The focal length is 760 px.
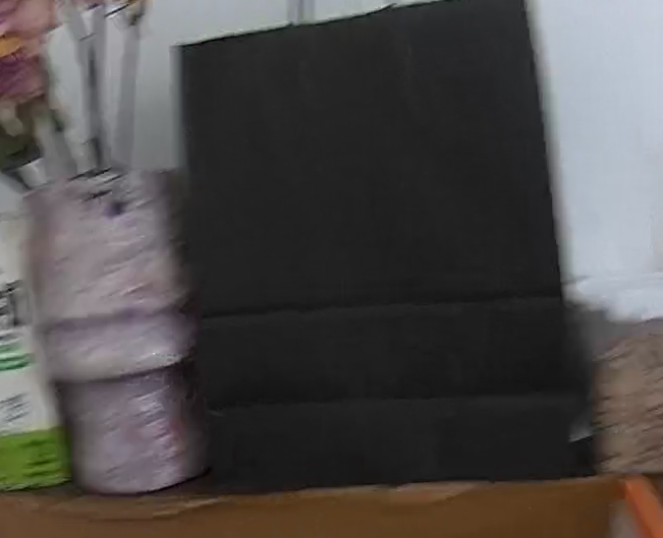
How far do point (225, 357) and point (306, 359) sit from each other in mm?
58

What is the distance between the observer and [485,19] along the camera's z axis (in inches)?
18.33

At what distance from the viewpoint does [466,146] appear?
47.8 cm

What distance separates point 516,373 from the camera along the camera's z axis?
0.479 metres

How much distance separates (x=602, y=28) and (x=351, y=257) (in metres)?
0.280

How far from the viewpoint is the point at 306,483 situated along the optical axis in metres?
0.513

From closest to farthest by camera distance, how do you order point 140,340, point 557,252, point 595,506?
1. point 595,506
2. point 557,252
3. point 140,340

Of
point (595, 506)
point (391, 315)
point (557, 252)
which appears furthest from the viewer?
point (391, 315)

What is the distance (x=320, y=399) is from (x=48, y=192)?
0.250m

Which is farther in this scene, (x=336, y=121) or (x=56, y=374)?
(x=56, y=374)

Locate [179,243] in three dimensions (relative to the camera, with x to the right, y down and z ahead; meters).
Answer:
(-0.113, -0.021, 0.563)

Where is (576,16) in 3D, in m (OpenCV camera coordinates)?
(0.194, -0.206, 0.559)

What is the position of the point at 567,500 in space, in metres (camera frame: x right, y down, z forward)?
(0.100, 0.093, 0.295)

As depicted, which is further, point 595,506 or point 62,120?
point 62,120

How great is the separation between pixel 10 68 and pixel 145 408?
271mm

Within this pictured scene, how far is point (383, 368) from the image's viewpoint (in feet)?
1.647

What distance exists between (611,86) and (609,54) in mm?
27

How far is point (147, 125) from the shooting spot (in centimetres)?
62.6

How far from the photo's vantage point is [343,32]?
506 millimetres

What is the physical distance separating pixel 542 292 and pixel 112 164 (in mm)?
315

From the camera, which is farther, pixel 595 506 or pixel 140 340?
pixel 140 340

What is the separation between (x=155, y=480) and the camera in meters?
0.559

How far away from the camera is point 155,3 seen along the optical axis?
0.624m
